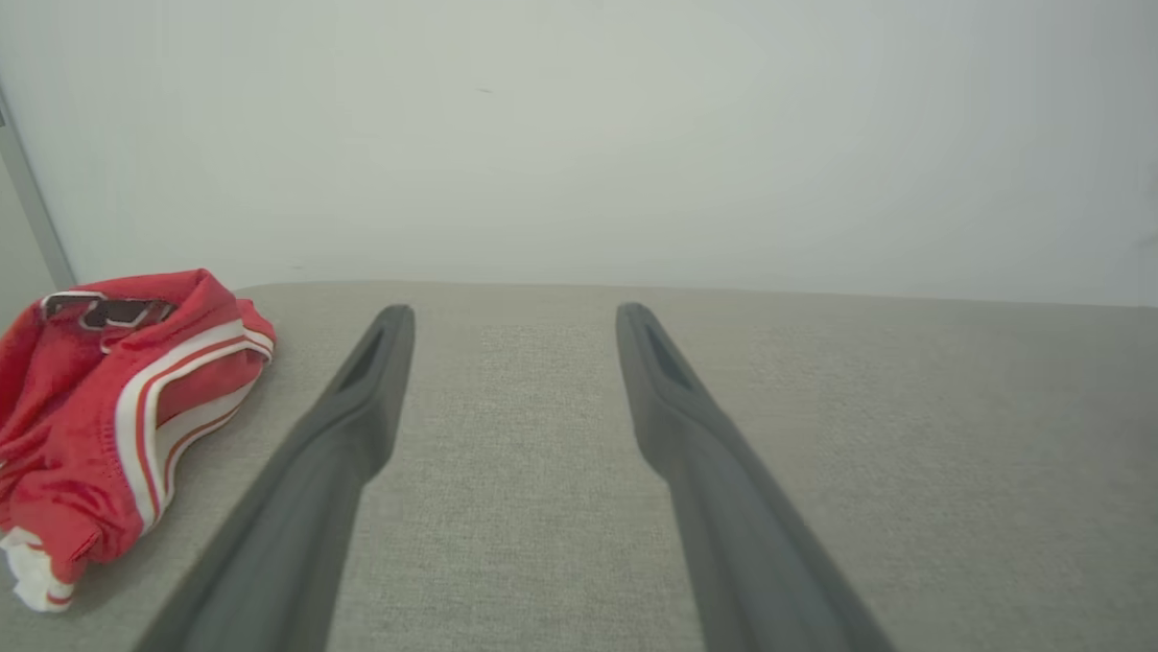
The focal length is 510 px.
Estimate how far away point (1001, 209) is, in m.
0.605
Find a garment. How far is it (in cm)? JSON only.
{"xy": [121, 369], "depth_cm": 24.3}
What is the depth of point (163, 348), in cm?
25.9
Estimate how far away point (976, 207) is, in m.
0.605
